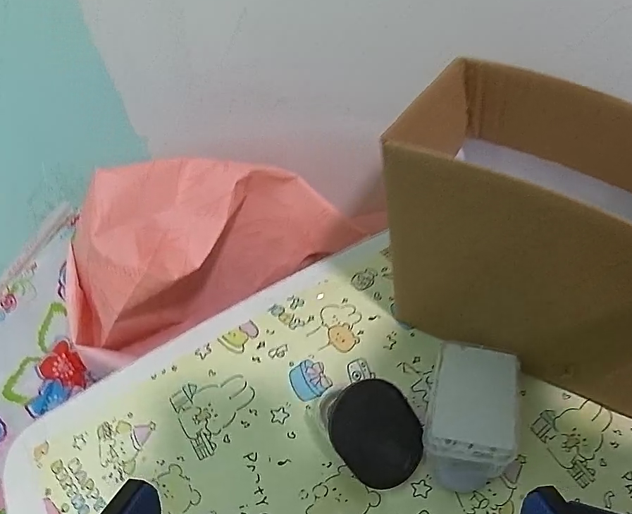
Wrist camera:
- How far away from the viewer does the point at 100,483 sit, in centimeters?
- around 23.8cm
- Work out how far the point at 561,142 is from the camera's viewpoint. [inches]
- around 10.7in
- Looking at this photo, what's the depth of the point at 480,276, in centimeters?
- around 23.7cm
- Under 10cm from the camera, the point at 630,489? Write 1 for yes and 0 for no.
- 0
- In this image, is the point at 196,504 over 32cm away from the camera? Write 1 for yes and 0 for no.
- 0
